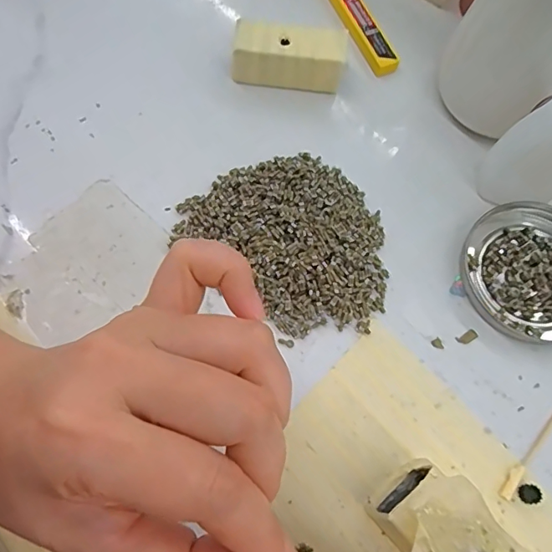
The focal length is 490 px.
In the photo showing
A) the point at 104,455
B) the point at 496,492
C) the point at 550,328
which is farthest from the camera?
the point at 550,328

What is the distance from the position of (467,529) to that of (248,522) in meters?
0.110

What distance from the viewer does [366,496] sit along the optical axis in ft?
0.728

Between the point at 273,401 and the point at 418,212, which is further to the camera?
the point at 418,212

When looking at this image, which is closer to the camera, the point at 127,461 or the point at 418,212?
the point at 127,461

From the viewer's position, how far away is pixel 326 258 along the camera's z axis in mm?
256

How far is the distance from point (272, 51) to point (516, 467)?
25.3cm

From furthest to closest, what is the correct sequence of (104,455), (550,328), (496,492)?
(550,328)
(496,492)
(104,455)

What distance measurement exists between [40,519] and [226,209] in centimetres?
16.9

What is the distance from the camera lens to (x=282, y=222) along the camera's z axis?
26.2 centimetres

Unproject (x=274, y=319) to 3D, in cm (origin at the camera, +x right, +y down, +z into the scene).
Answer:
(-0.1, 2.3, 24.7)

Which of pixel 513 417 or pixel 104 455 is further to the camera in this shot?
pixel 513 417

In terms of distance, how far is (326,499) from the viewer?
0.221 meters

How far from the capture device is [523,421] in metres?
0.241

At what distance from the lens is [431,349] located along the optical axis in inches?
9.87

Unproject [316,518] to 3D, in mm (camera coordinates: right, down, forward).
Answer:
(18, 111, 217)

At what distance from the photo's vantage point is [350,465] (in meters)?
0.227

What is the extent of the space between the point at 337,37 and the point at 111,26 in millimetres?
143

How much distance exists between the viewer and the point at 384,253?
0.880 ft

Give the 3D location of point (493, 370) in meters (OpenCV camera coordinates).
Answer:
(0.110, 0.048, 0.249)

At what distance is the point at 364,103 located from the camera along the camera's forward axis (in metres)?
0.310

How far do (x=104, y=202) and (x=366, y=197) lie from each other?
5.75 inches

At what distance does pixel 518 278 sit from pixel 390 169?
0.309 ft
